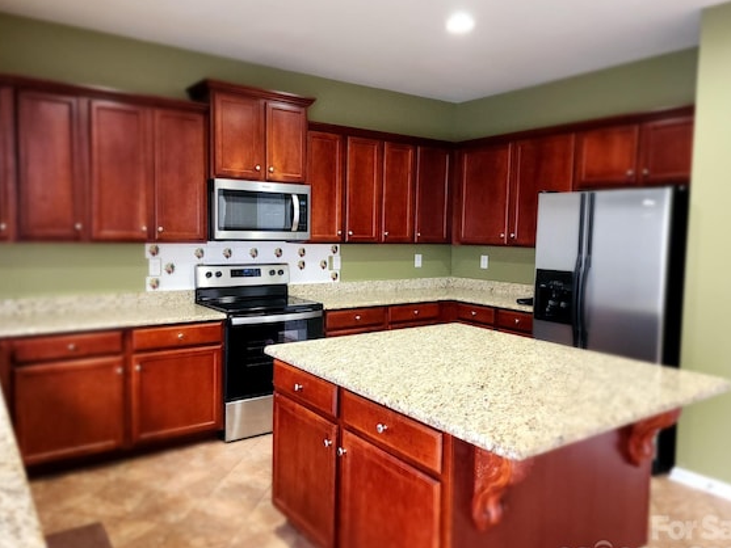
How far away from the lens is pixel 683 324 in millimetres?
2213

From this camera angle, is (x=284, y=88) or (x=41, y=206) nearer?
(x=41, y=206)

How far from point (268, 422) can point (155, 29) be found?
213cm

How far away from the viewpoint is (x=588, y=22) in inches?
98.2

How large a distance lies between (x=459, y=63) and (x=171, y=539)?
283 centimetres

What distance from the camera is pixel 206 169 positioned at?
9.64ft

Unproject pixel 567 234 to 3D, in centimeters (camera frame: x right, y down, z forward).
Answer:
(96, -19, 261)

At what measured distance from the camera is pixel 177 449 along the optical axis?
288 cm

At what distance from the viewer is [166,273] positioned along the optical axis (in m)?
3.02

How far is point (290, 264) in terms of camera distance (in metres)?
3.58

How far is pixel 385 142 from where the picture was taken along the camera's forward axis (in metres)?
3.77

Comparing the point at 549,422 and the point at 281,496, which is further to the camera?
the point at 281,496

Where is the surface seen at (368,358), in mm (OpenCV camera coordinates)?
(9, 289, 1863)

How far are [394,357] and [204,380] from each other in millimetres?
1422

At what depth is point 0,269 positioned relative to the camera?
89.7 inches

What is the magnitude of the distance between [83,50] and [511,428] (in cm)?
243

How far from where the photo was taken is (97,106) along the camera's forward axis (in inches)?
96.7

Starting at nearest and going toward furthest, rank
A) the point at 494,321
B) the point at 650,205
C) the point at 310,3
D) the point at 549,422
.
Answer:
the point at 549,422, the point at 650,205, the point at 310,3, the point at 494,321

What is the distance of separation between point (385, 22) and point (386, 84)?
1068mm

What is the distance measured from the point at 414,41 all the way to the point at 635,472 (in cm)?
233

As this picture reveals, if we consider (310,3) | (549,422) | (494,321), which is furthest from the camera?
(494,321)

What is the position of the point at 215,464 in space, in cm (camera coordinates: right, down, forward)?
(-75, 95, 273)

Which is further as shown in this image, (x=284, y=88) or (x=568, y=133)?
(x=284, y=88)
